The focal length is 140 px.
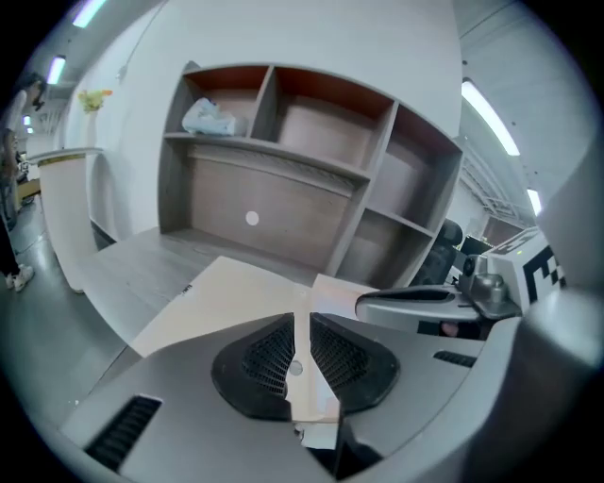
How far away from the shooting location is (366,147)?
36.7 centimetres

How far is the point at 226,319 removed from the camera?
0.25 metres

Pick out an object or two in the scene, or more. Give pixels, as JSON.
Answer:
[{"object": "crumpled bag", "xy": [212, 118]}]

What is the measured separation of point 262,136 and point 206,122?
0.503 ft

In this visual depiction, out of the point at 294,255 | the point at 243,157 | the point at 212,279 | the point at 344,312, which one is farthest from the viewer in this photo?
the point at 294,255

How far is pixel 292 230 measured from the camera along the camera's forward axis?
1.636 feet

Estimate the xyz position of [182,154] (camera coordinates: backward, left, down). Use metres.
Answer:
(-0.375, 0.421, -0.316)

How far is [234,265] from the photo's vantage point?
393mm

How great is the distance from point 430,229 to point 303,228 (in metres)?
0.41

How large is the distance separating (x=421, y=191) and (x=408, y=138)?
18.9cm

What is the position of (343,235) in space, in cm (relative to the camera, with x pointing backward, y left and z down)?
(-39.8, -12.3, -2.0)

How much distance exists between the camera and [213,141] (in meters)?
0.31

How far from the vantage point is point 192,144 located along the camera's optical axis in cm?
38.1

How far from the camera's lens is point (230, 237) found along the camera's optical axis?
1.730 ft

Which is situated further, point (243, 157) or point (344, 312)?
point (243, 157)

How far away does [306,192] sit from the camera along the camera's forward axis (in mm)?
446

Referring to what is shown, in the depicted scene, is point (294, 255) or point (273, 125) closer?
point (273, 125)

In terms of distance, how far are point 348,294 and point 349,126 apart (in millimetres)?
516
